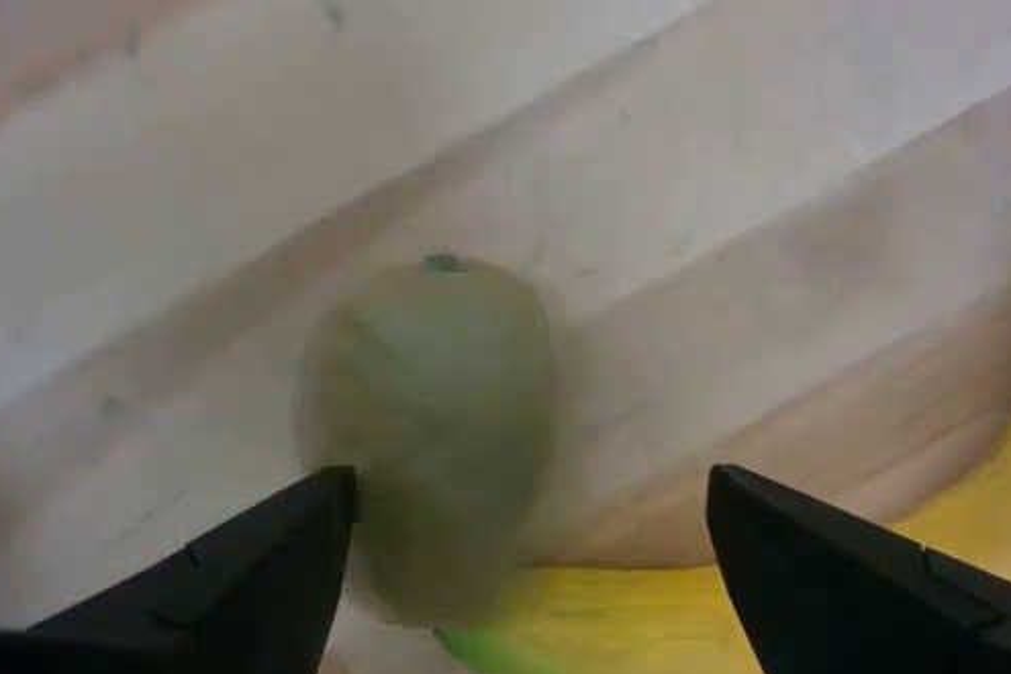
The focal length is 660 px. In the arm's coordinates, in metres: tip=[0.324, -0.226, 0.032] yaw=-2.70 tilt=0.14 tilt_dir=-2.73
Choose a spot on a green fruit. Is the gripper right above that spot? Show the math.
Green fruit: pixel (429, 378)
Spot straight below the gripper: (533, 486)
Gap right in the picture: about -0.016 m
Gap up in the picture: about 0.021 m
Picture right, in the arm's axes = (cos(yaw), sin(yaw)) = (cos(-2.70), sin(-2.70)) = (-0.904, -0.427)
Picture up, in the arm's axes = (-sin(yaw), cos(yaw)) = (0.427, -0.904)
Move = gap right * picture right + gap up * picture up = -0.016 * (-0.904, -0.427) + 0.021 * (0.427, -0.904) = (0.023, -0.012) m
Goal = tip + move = (0.324, -0.226) + (0.023, -0.012) = (0.347, -0.238) m
Length of the move = sqrt(0.023^2 + (-0.012)^2) = 0.026 m
Lined up (within 0.02 m)? 0.026 >= 0.02, so no
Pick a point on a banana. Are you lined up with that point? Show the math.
Banana: pixel (605, 636)
Spot straight below the gripper: (533, 486)
Gap right in the picture: about 0.021 m
Gap up in the picture: about -0.047 m
Picture right, in the arm's axes = (cos(yaw), sin(yaw)) = (cos(-2.70), sin(-2.70)) = (-0.904, -0.427)
Picture up, in the arm's axes = (-sin(yaw), cos(yaw)) = (0.427, -0.904)
Move = gap right * picture right + gap up * picture up = 0.021 * (-0.904, -0.427) + (-0.047) * (0.427, -0.904) = (-0.039, 0.034) m
Goal = tip + move = (0.324, -0.226) + (-0.039, 0.034) = (0.285, -0.192) m
Length of the move = sqrt((-0.039)^2 + 0.034^2) = 0.052 m
Lined up (within 0.02 m)? 0.052 >= 0.02, so no
